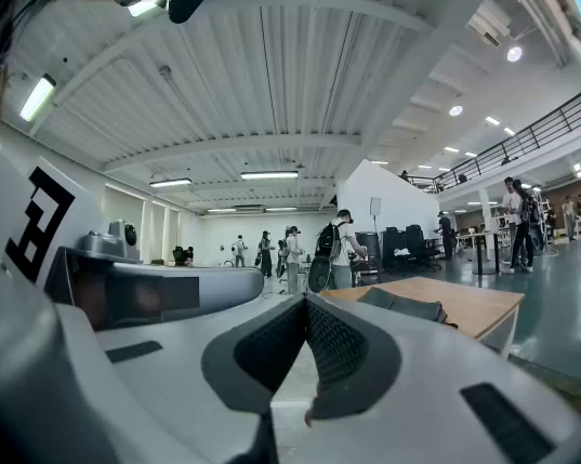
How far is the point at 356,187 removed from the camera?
4.08m

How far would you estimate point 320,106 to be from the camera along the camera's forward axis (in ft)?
5.94

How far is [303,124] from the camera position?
2123mm

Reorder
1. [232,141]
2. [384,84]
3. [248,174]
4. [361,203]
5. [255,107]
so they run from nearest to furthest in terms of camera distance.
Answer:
[384,84]
[255,107]
[232,141]
[248,174]
[361,203]

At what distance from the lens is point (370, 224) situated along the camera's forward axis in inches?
158.11

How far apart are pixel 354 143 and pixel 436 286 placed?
2383 mm

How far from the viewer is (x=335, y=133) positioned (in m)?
2.38

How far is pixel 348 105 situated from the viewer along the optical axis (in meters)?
1.75

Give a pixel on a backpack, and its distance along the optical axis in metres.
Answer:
(335, 249), 1.982 metres

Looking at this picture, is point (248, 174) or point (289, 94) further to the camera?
point (248, 174)

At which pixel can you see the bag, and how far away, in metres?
(412, 306), 0.663 metres

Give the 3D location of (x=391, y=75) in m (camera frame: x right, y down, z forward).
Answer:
(1.097, -1.753, 1.134)

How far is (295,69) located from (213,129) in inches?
62.96

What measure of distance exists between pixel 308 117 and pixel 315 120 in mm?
125

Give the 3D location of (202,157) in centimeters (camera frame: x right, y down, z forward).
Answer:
(-184.8, -150.4, 299.4)

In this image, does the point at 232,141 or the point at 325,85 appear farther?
the point at 232,141

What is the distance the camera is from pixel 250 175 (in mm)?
3198

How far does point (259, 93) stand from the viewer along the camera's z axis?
1.62m

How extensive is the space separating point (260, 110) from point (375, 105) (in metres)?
1.61

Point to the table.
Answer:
(477,309)
